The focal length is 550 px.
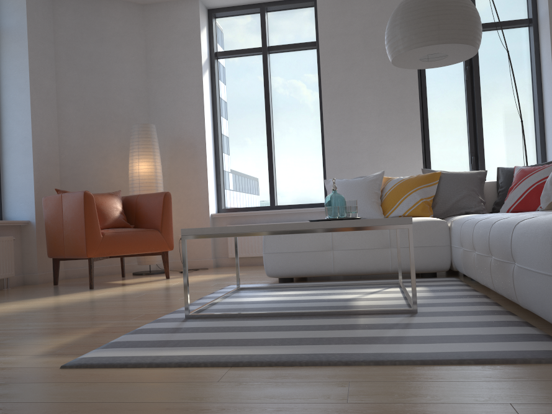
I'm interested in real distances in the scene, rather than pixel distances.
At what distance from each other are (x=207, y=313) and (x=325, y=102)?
362 centimetres

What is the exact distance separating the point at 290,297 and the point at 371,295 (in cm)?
47

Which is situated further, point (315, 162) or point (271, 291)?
point (315, 162)

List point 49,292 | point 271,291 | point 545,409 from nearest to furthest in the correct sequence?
point 545,409, point 271,291, point 49,292

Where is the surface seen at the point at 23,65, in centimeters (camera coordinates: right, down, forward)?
(-237, -133, 519)

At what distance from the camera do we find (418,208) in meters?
4.42

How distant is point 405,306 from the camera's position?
2.65 metres

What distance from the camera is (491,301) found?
268 centimetres

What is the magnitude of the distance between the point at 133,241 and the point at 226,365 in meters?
3.12

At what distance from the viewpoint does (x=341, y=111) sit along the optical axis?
5841mm

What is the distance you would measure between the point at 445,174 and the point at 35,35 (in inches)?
159

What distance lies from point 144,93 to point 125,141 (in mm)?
607

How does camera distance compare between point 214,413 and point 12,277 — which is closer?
point 214,413

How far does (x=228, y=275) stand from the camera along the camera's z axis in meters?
5.04

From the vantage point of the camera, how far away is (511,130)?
600 centimetres

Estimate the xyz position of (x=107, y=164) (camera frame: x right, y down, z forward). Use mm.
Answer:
(-1806, -451, 5885)

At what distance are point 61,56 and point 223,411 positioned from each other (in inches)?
207

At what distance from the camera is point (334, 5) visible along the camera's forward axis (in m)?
5.88

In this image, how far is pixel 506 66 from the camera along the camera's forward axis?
19.8ft

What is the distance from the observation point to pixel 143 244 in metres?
4.74

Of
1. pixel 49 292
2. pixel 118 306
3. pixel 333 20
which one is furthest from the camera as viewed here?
pixel 333 20

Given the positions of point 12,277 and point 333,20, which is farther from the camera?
point 333,20

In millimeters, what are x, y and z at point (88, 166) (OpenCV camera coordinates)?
(-1965, -429, 5768)
